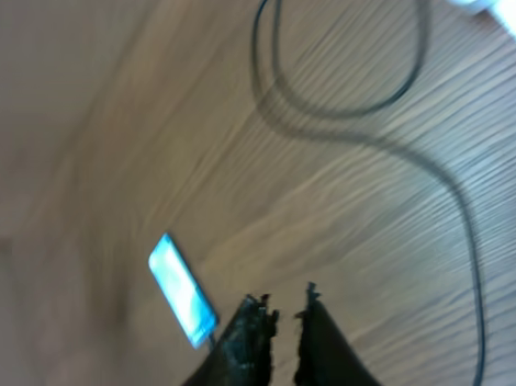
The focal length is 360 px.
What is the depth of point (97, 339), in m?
0.718
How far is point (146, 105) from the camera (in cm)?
56.7
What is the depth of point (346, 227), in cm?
37.2
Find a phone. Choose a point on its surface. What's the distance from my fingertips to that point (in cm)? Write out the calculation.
Where the fingertips would meet: at (289, 317), depth ≈ 9.5 cm
Phone: at (191, 307), depth ≈ 51.7 cm
Ahead = object depth − fingertip depth = 51.7 − 9.5 = 42.2 cm
Right of the fingertips ≈ -14.3 cm
Down from the fingertips ≈ 14.1 cm
Straight-line distance = √(ahead² + right² + down²) = √(42.2² + (-14.3)² + 14.1²) = 46.7 cm
